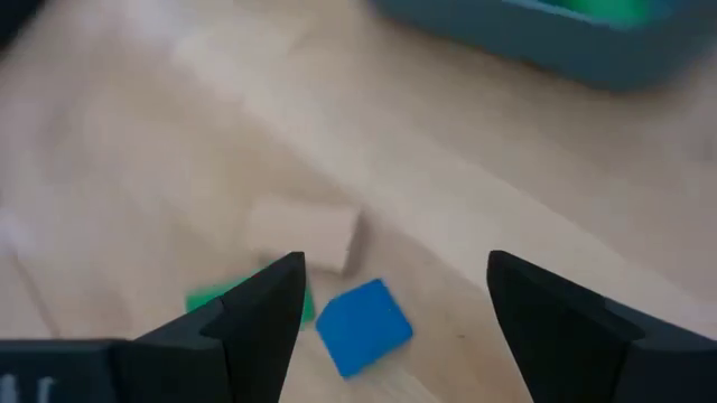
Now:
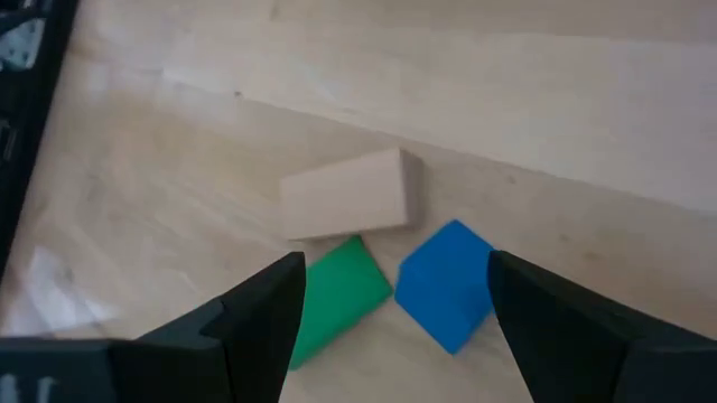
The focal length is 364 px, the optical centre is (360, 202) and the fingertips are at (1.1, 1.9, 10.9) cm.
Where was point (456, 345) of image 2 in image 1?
[350, 371]
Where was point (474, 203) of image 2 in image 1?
[398, 270]
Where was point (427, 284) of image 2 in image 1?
[343, 323]
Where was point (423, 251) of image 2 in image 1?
[348, 296]
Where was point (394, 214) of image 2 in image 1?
[336, 261]
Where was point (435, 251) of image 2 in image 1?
[357, 299]
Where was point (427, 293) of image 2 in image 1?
[341, 330]
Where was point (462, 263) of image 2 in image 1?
[373, 314]
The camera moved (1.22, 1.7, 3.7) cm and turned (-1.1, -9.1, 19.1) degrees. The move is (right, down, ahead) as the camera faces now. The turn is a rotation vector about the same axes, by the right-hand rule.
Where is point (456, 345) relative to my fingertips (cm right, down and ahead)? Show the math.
Same point in image 1: (350, 371)
Lens distortion: small
Without the rotation = (350, 371) rotated by (1.1, 9.1, -19.1) degrees = (463, 350)
Shift in x = 463 - 456 = 7 px, too small to triangulate
Estimated depth ≈ 11.8 cm
Right of the camera = (x - centre x) × depth / focal length = (456 - 360) × 11.8 / 364 = 3.1 cm
Down from the camera = (y - centre y) × depth / focal length = (345 - 202) × 11.8 / 364 = 4.6 cm
From the fingertips = (right, down, depth) - fingertips = (3.1, 4.6, 11.8) - (1.1, 1.9, 10.9) = (2.0, 2.7, 0.9) cm
Between the fingers? no
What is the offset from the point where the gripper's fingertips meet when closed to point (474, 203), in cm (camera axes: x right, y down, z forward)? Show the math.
Same point in image 1: (398, 270)
Lens distortion: small
Without the rotation = (398, 270) rotated by (1.1, 9.1, -19.1) degrees = (477, 239)
Shift in y = 239 - 203 = 36 px
Pixels from centre = 239 - 202 = 37 px
Depth = (focal length × move down - pixels from centre × move ahead) / shift = (364 × 1.7 - 37 × 3.7) / 36 = (618.8 - 136.9) / 36 = 481.9 / 36 = 13.4 cm
Right of the camera = (x - centre x) × depth / focal length = (474 - 360) × 13.4 / 364 = 4.2 cm
Down from the camera = (y - centre y) × depth / focal length = (203 - 202) × 13.4 / 364 = 0.0 cm
From the fingertips = (right, down, depth) - fingertips = (4.2, 0.0, 13.4) - (1.1, 1.9, 10.9) = (3.1, -1.9, 2.5) cm
Between the fingers? no
